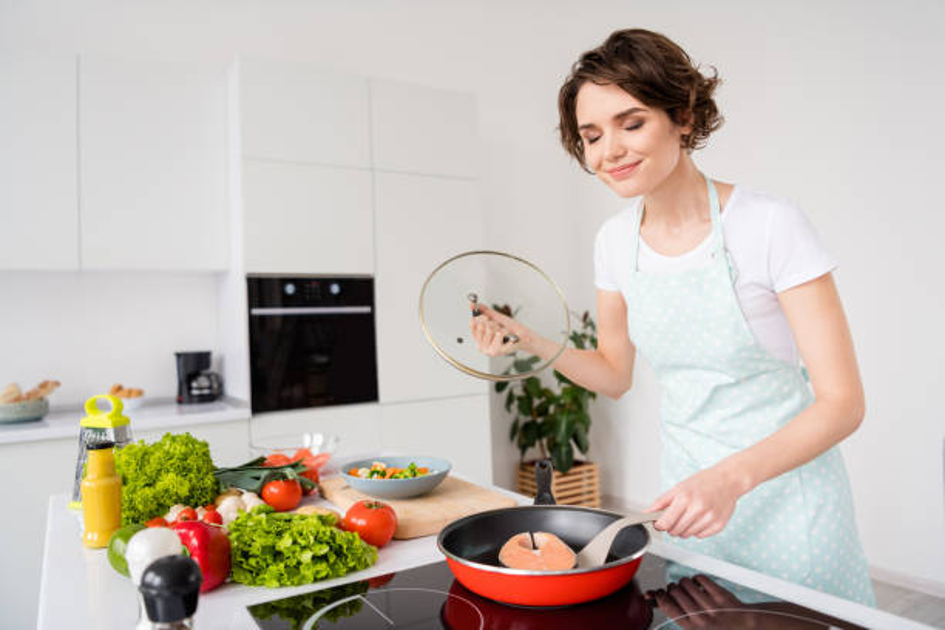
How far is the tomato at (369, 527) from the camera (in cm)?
113.0
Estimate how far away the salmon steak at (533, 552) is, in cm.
92.0
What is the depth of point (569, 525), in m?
0.976
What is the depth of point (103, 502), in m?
1.166
